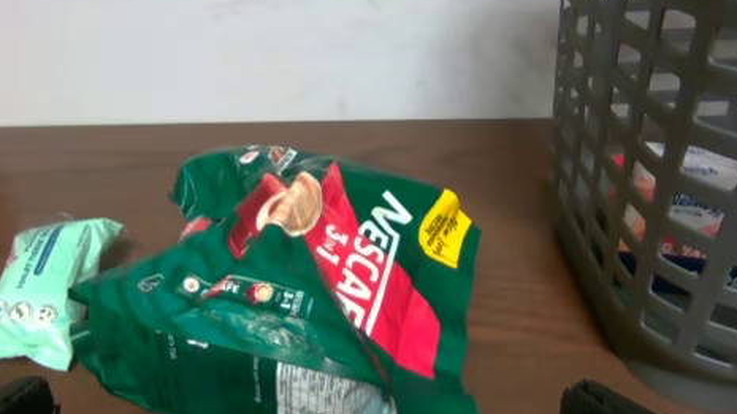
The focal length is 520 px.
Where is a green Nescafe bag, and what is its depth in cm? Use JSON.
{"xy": [305, 311], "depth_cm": 23.9}
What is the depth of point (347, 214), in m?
0.33
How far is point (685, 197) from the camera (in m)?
0.23
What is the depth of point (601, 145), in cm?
28.4
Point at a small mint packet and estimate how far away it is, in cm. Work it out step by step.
Location: (35, 291)
Opposite edges: (10, 357), (63, 222)
Span in pixels = sqrt((63 - 10)**2 + (357 - 222)**2) = 145 px
Actual span ~ 10.0 cm
Distance = focal length * actual span / span in pixels = 520 * 10.0 / 145 = 35.9 cm
